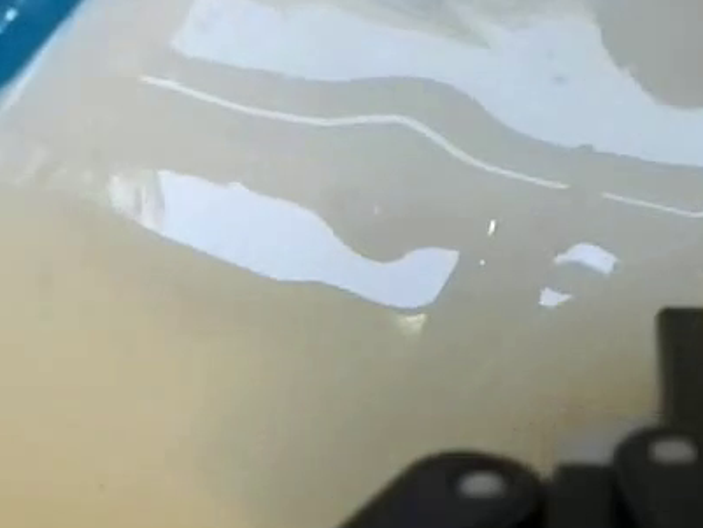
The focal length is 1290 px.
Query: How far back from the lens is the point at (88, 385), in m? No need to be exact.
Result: 0.30m, roughly.
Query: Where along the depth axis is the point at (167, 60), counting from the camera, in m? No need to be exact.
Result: I'd say 0.25m.
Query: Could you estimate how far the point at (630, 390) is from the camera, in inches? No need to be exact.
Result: Looks like 11in.
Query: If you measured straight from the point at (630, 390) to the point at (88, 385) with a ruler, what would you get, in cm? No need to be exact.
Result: Around 12cm.
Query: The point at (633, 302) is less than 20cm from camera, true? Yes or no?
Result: No
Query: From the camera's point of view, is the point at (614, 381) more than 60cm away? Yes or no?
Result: No
